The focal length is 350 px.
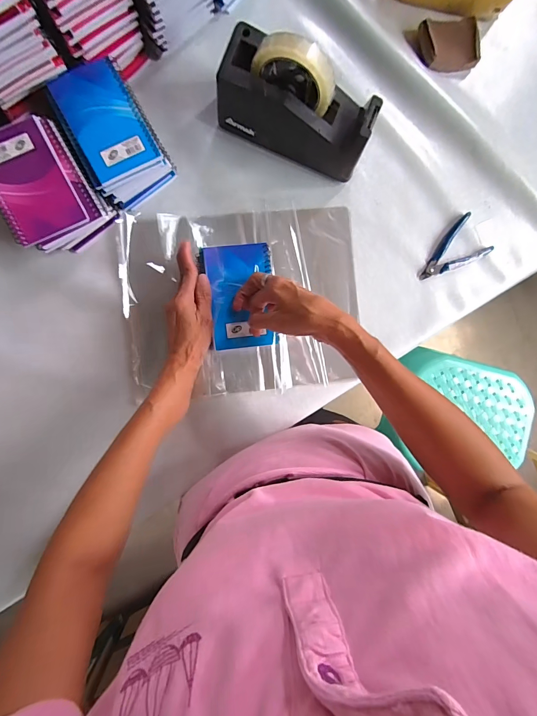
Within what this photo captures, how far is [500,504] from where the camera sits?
11.56 inches

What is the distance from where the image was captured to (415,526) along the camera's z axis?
21.0cm

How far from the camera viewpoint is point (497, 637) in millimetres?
152

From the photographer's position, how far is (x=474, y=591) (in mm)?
176

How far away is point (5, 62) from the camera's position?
0.38m

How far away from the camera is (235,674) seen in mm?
154

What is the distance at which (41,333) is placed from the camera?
0.47 m

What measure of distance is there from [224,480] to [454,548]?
0.24 m

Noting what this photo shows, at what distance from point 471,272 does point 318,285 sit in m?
0.24

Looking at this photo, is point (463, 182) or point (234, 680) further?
point (463, 182)

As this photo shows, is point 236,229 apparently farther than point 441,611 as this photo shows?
Yes

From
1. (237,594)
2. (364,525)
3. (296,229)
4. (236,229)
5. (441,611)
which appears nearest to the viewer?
(441,611)

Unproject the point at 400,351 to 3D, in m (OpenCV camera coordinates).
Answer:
(0.201, -0.010, 0.526)

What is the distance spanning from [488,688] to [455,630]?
2.3 cm

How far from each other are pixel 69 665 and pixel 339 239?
524mm

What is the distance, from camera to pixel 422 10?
518 millimetres

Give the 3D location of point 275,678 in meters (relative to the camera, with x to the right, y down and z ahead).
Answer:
(0.003, 0.141, 0.152)

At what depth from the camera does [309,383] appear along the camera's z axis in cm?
51.5

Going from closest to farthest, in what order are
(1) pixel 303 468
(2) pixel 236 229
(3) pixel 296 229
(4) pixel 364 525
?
(4) pixel 364 525, (1) pixel 303 468, (3) pixel 296 229, (2) pixel 236 229

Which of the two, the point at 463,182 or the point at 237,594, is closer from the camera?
the point at 237,594

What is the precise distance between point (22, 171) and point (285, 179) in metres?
0.34

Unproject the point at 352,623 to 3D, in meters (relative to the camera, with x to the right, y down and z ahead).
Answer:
(0.041, 0.130, 0.170)

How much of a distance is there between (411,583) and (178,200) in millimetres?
504
